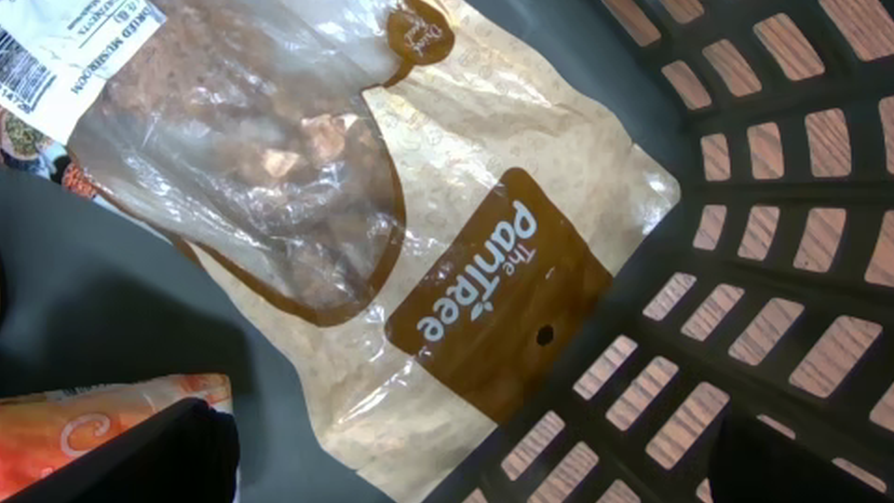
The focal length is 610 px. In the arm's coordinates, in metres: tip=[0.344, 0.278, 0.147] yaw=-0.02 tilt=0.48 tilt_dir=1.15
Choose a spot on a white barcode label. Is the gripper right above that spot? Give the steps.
White barcode label: at (60, 30)
Spot straight below the gripper: (402, 326)
Error right in the picture ≈ -0.095 m
Error up in the picture ≈ 0.084 m
Picture right, in the arm's axes = (cos(yaw), sin(yaw)) = (cos(-0.02), sin(-0.02)) = (1.000, -0.020)
Picture up, in the arm's axes = (-sin(yaw), cos(yaw)) = (0.020, 1.000)
Move = error right × picture right + error up × picture up = -0.095 × (1.000, -0.020) + 0.084 × (0.020, 1.000) = (-0.093, 0.086) m
Target = tip + move = (0.344, 0.278) + (-0.093, 0.086) = (0.251, 0.364) m
Length of the move = √((-0.093)² + 0.086²) = 0.127 m
Lined up (within 0.02 m)? 0.127 ≥ 0.02, so no
